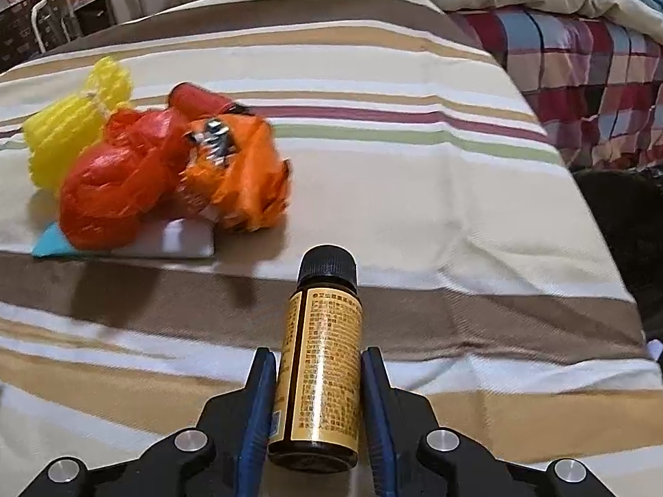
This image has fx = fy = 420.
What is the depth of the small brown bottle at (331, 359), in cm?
11.4
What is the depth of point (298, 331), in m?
0.116
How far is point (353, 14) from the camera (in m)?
0.298
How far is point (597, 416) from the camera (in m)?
0.109
